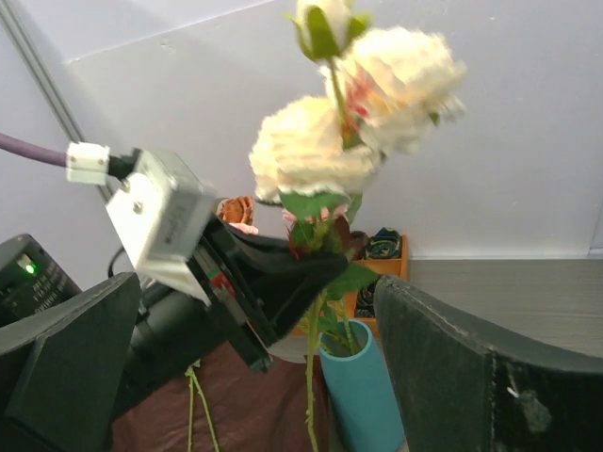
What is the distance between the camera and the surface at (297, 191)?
22.8 cm
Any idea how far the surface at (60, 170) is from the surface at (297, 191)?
98.2 cm
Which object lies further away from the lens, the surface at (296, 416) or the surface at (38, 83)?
the surface at (38, 83)
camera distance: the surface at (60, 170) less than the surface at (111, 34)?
no
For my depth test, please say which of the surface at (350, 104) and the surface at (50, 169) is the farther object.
the surface at (50, 169)
